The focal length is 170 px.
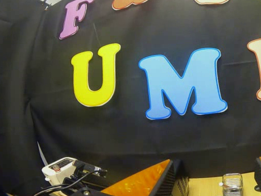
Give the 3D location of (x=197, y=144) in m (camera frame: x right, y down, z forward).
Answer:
(0.263, 0.224, 0.624)

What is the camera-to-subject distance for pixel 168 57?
65.4cm

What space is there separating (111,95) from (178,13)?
1.690 feet

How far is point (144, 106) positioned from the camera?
2.331 feet

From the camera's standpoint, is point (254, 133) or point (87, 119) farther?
point (87, 119)

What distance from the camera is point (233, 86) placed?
544mm

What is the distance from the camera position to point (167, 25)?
0.654 metres

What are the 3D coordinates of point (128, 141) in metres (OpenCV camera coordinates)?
(-0.020, 0.227, 0.759)

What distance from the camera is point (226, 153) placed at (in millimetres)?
570

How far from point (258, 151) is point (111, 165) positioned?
72.3 centimetres

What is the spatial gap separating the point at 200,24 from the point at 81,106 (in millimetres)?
718

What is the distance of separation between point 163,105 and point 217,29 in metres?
0.426

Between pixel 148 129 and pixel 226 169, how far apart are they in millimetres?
404

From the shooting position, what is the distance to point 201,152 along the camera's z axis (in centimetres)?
61.8

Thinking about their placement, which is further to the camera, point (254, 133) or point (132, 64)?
point (132, 64)

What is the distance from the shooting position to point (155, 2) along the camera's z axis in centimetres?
67.9

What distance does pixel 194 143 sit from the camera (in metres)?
0.628

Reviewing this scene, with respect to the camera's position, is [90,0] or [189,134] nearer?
[189,134]

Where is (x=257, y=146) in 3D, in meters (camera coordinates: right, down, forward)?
(0.496, 0.243, 0.507)

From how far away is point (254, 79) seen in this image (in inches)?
19.84

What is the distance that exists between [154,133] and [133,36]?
49.8 centimetres
